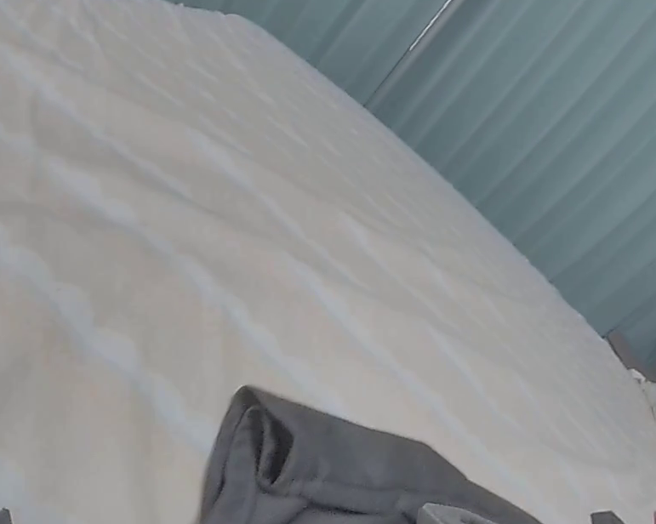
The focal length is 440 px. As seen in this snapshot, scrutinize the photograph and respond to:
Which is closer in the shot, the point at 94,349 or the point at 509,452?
the point at 94,349

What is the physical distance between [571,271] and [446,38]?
3.027ft

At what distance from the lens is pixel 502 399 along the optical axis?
434 millimetres

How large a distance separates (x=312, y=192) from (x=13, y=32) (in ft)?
1.081

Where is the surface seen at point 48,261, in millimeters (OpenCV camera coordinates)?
(-130, -2, 181)

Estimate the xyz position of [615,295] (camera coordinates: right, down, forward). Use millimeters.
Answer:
(1117, 108, 1621)

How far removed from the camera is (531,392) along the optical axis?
1.680ft

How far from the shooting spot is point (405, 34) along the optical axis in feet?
4.565

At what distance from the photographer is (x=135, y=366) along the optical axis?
179mm

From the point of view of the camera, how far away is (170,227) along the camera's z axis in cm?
25.7

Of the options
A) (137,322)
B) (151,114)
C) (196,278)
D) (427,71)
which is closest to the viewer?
(137,322)

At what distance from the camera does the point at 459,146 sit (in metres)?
1.509

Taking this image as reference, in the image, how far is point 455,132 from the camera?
4.889 feet

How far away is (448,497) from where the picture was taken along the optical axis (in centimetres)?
24.4

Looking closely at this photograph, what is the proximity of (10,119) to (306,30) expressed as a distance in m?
1.398

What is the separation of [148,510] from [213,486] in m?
0.029

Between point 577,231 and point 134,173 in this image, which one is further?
point 577,231

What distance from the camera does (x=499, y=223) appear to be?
62.41 inches

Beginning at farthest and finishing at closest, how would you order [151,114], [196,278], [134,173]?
[151,114] > [134,173] > [196,278]

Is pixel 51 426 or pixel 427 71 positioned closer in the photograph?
pixel 51 426

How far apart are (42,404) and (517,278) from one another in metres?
0.964

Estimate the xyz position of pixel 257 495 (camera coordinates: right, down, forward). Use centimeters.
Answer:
(-2.6, 9.6, 16.5)

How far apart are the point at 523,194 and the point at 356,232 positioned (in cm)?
127.5
